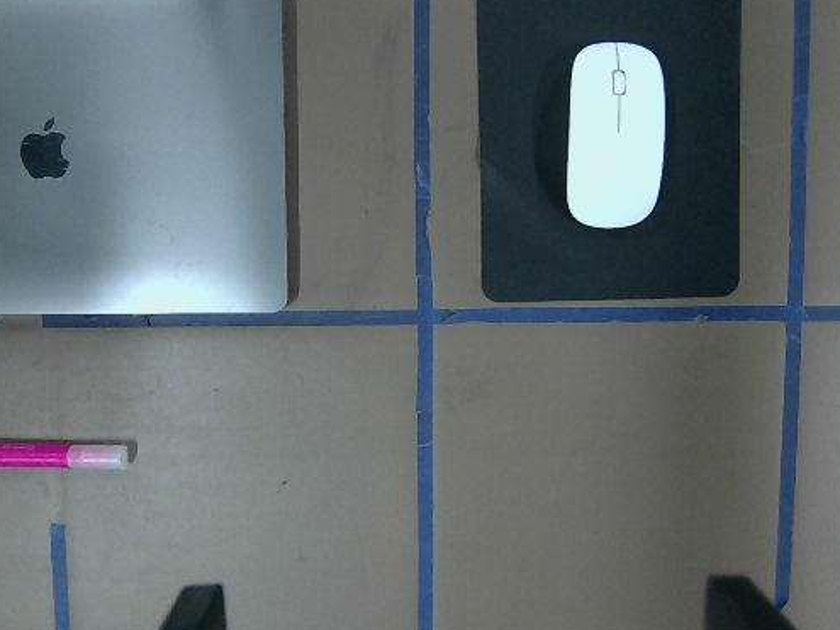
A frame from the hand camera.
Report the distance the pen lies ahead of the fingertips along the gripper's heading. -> 0.348 metres
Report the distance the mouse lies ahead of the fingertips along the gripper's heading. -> 0.337 metres
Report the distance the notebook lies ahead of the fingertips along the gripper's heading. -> 0.355 metres
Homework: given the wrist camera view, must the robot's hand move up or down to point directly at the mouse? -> Up
